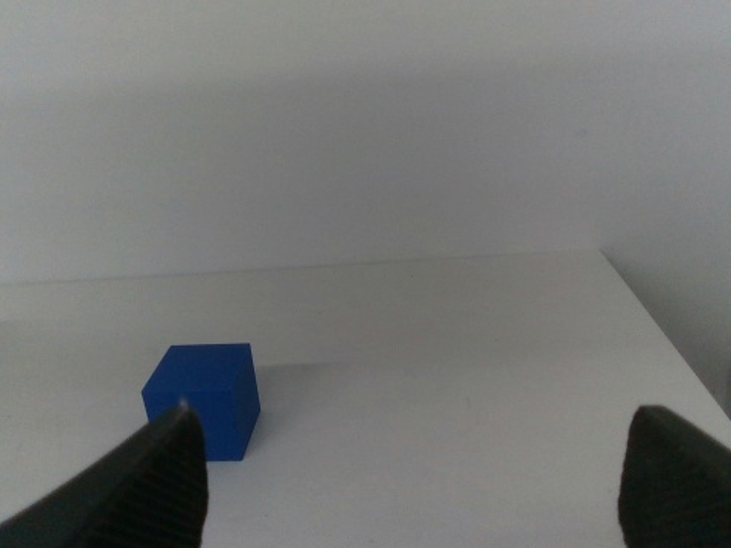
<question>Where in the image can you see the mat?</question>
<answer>not visible</answer>
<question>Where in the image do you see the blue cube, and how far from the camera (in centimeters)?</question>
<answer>(203, 399), 39.1 centimetres</answer>
